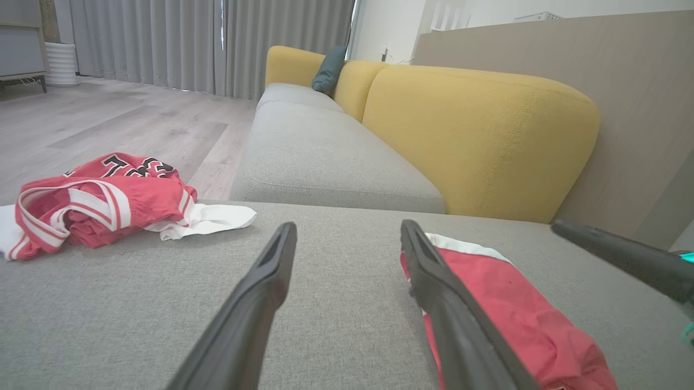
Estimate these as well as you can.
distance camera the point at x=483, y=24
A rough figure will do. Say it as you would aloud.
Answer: one hundred fifty centimetres
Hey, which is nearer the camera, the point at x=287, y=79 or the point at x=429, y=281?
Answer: the point at x=429, y=281
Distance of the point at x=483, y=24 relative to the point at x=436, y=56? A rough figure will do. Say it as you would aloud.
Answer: thirty-five centimetres
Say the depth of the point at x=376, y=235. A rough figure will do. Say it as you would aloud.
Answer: thirty-nine centimetres
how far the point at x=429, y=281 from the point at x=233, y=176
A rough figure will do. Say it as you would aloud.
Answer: one hundred forty centimetres
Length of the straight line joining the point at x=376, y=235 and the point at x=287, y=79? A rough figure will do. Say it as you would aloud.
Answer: two hundred sixty-four centimetres
